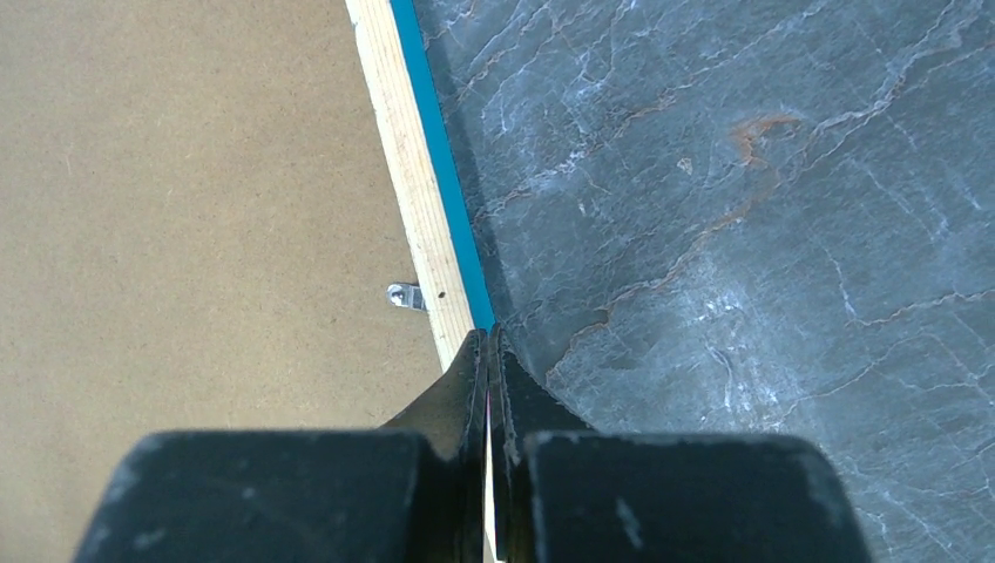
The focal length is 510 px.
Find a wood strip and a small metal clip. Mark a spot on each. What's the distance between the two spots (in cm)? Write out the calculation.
Wood strip: at (378, 40), depth ≈ 15.8 cm
Small metal clip: at (405, 296), depth ≈ 16.9 cm
Gap across the image ≈ 8.1 cm
Depth gap = 16.9 - 15.8 = 1.1 cm
Distance = sqrt(gap across the image^2 + depth gap^2) = sqrt(8.1^2 + 1.1^2) = 8.2 cm
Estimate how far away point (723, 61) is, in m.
0.15
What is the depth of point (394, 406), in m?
0.18
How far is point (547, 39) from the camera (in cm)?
15.9
